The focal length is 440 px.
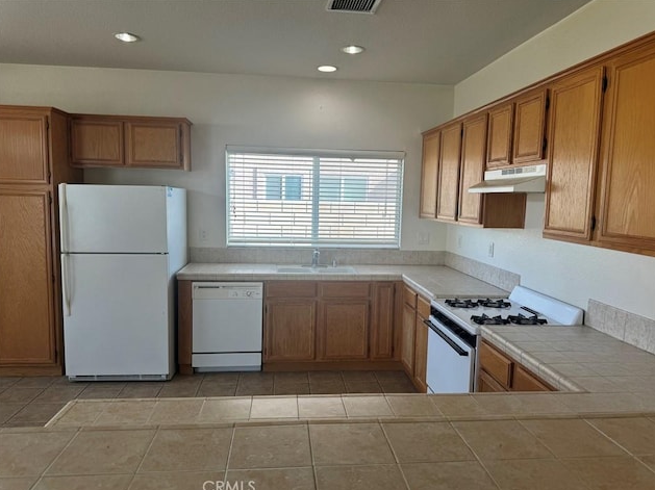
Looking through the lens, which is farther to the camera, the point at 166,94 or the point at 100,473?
the point at 166,94

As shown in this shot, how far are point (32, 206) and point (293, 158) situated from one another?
226 centimetres

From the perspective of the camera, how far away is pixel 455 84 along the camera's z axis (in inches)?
172

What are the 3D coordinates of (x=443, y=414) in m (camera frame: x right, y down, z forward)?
(0.35, 0.51, 1.33)

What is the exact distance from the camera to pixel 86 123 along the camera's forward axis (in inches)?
151

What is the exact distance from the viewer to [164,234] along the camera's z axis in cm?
359

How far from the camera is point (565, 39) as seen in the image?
2.70m

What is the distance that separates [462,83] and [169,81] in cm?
276

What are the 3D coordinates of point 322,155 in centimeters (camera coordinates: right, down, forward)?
(-5, -89, 440)

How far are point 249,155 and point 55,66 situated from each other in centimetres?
187

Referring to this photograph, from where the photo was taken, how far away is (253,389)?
12.0 feet

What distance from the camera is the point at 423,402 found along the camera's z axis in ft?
4.71

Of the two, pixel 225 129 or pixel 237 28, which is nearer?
pixel 237 28

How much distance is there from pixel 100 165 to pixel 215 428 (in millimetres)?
3391

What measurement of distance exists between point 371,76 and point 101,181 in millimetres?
2691

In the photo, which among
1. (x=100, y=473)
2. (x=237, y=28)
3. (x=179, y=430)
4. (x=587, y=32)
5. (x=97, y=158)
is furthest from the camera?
(x=97, y=158)

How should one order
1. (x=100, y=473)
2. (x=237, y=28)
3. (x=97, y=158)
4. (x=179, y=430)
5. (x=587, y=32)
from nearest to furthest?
(x=100, y=473) → (x=179, y=430) → (x=587, y=32) → (x=237, y=28) → (x=97, y=158)

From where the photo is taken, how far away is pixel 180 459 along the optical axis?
1.05 meters

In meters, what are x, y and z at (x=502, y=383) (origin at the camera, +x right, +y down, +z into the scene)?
(0.85, 0.67, 2.15)

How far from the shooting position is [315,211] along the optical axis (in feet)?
14.7

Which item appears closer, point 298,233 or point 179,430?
point 179,430

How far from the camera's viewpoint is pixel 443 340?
2839 mm

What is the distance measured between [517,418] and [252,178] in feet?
11.6
